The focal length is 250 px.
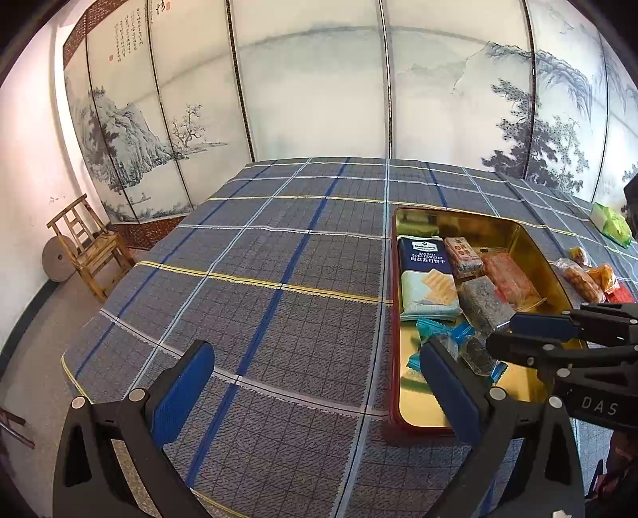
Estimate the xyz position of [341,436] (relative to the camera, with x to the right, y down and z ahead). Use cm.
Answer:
(1.7, 11.4, 14.2)

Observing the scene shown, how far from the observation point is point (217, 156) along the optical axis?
0.90m

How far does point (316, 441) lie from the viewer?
140 millimetres

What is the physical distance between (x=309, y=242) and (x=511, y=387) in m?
0.28

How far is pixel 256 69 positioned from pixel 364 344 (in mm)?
877

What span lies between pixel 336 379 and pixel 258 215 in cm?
30.0

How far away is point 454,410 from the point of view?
2.80 inches

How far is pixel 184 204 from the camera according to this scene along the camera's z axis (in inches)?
45.85

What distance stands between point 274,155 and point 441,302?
0.81 meters

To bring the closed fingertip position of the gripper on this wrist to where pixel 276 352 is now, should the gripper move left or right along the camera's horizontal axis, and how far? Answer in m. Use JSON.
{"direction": "left", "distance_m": 0.034}

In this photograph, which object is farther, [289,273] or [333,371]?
[289,273]

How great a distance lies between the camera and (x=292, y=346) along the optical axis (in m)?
0.20

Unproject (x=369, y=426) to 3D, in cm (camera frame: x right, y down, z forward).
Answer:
(3.7, 10.9, 14.5)

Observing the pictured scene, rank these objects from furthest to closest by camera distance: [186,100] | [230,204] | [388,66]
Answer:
1. [186,100]
2. [388,66]
3. [230,204]

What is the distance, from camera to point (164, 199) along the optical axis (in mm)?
1154

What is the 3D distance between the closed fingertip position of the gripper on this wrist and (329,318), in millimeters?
94

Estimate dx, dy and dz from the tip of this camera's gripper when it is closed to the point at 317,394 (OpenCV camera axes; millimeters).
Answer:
(0, 58, 38)

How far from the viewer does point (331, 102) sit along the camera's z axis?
64.3cm

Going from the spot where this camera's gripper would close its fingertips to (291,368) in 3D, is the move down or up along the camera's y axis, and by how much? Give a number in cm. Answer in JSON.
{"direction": "down", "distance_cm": 4.4}

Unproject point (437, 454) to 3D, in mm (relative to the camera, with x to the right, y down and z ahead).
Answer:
(83, 127, 119)

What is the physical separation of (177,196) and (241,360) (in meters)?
1.26

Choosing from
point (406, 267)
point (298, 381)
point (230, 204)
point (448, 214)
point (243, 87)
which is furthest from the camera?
point (243, 87)

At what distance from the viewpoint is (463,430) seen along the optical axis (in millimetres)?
62

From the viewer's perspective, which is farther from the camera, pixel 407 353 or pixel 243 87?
pixel 243 87

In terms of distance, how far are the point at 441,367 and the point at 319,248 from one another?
23.5 cm

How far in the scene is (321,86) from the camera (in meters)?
0.61

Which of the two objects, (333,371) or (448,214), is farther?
(448,214)
